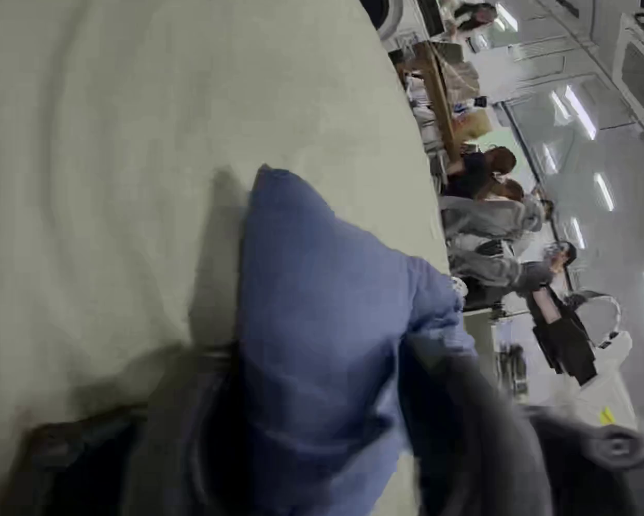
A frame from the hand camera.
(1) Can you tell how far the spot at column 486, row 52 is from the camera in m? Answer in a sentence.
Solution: The camera is separated from the spot at column 486, row 52 by 4.88 m.
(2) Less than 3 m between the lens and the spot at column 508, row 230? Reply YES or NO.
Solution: YES.
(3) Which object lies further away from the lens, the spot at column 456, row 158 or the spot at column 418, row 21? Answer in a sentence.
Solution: Of the spot at column 456, row 158 and the spot at column 418, row 21, the one farther from the camera is the spot at column 456, row 158.
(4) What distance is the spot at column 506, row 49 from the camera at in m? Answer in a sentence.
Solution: The distance between the camera and the spot at column 506, row 49 comes out to 4.63 m.
